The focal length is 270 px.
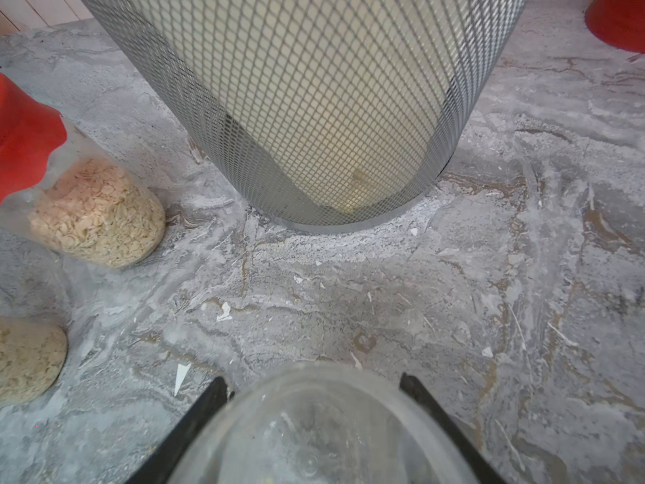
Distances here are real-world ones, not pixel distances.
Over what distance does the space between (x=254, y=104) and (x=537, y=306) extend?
0.21 m

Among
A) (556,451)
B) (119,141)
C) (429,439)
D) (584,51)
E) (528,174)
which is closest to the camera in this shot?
(429,439)

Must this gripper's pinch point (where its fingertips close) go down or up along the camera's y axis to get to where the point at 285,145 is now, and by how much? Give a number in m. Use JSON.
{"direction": "up", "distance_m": 0.098}

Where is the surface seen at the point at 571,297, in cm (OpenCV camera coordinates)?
(16.2, 3.4, 17.9)

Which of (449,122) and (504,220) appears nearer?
(449,122)

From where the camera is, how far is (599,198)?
7.94 inches

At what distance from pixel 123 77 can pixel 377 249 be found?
0.40m

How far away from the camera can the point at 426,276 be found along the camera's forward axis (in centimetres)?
19.7

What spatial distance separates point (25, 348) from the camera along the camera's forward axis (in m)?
0.19

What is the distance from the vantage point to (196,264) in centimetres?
22.8

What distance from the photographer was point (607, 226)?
0.19 meters

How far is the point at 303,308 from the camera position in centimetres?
20.1

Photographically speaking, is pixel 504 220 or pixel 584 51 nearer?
pixel 504 220

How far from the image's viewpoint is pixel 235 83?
0.385 ft

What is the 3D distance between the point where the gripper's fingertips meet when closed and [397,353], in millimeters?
100

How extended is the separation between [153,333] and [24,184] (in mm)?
121

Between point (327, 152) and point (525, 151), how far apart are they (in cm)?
18.3

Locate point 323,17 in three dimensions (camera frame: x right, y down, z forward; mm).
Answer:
(0, -73, 93)

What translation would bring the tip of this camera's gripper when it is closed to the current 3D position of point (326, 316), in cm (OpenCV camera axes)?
(0.4, 0.0, 10.0)

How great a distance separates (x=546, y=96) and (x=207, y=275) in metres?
0.33

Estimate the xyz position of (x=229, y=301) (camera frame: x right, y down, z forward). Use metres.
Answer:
(-0.073, 0.044, 0.210)

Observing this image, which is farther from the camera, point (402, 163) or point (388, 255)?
point (388, 255)

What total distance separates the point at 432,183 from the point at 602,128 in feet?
0.47

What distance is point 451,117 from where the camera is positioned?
15.4cm

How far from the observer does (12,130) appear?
13.3 centimetres

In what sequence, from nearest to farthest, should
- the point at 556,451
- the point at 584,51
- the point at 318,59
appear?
the point at 318,59
the point at 556,451
the point at 584,51

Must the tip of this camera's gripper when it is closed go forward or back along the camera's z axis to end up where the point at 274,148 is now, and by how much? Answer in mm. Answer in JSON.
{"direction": "forward", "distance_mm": 53}
